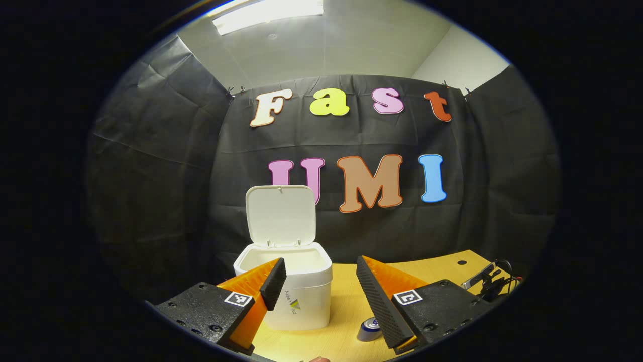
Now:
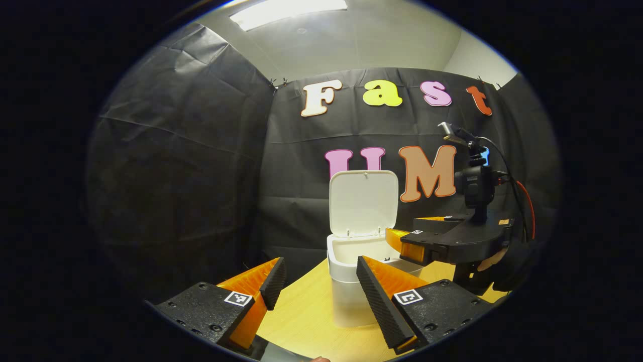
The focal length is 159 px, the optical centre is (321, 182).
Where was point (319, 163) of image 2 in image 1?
[262, 173]
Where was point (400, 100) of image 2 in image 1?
[346, 109]
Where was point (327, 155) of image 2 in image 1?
[270, 165]
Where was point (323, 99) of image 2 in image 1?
[272, 109]
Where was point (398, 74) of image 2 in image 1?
[351, 82]
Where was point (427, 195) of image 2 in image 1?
[369, 205]
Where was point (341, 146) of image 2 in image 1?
[284, 156]
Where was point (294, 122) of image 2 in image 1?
[243, 132]
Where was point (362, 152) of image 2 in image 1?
[303, 162]
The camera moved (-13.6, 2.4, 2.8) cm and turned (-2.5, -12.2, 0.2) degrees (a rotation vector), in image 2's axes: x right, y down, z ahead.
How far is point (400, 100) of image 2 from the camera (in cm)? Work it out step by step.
Match in image 1: (346, 109)
Lens distortion: too large to triangulate
Estimated depth ≈ 70.4 cm
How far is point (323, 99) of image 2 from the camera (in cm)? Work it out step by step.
Match in image 1: (272, 109)
Lens distortion: too large to triangulate
Estimated depth ≈ 86.7 cm
